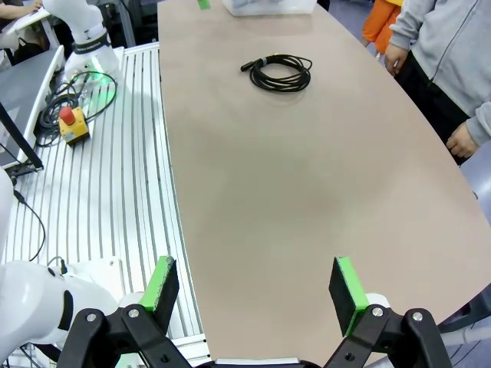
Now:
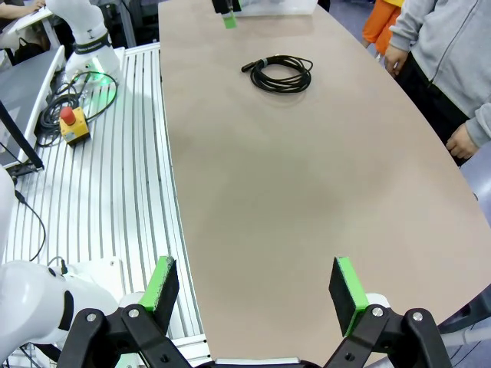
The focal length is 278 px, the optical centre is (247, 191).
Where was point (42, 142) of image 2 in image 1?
[42, 142]
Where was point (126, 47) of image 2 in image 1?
[125, 46]
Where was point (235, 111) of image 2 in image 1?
[234, 110]
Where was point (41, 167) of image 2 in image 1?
[41, 167]
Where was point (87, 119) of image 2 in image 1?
[86, 118]
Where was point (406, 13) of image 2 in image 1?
[406, 12]
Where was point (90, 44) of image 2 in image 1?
[89, 43]
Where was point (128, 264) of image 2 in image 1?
[128, 263]
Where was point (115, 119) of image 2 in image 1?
[114, 119]
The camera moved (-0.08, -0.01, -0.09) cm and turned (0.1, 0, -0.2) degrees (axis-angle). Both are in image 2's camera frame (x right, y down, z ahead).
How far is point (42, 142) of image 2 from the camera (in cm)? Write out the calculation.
Same point in image 1: (42, 142)
Lens distortion: too large to triangulate
Depth by eye: about 67.1 cm
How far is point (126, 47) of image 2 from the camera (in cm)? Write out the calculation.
Same point in image 1: (125, 46)
Lens distortion: too large to triangulate
Depth by eye: about 177.6 cm
